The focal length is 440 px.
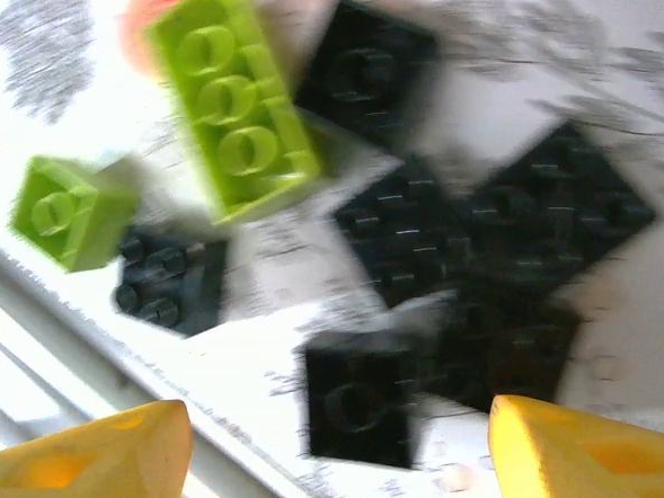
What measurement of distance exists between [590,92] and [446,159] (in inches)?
1.55

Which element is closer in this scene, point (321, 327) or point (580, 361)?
point (580, 361)

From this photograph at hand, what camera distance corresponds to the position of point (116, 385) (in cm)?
17.6

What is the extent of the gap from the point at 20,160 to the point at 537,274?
202 millimetres

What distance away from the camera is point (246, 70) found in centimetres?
12.6

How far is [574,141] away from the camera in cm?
9.8

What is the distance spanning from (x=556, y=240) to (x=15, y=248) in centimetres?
21.0

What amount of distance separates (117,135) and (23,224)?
1.81 inches

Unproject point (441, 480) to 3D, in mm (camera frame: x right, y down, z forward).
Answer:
(34, 71, 134)

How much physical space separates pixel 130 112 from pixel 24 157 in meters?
0.060

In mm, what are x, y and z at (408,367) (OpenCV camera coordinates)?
(20, 31, 113)

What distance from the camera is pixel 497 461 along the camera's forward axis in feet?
0.291

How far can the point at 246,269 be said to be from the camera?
5.97 inches

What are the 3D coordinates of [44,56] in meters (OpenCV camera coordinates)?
(-0.115, -0.077, 0.176)

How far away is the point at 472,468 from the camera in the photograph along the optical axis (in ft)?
0.428

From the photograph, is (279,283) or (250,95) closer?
(250,95)

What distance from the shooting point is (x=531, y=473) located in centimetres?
7.5

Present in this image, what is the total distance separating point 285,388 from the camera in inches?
5.90

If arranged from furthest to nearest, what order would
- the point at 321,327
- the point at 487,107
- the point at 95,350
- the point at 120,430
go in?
the point at 95,350
the point at 321,327
the point at 487,107
the point at 120,430

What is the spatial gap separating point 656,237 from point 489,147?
0.048 metres

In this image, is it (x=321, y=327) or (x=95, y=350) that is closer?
(x=321, y=327)

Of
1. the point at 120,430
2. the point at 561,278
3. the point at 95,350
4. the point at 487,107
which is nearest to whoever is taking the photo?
the point at 120,430

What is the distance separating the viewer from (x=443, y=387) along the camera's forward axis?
4.49 inches
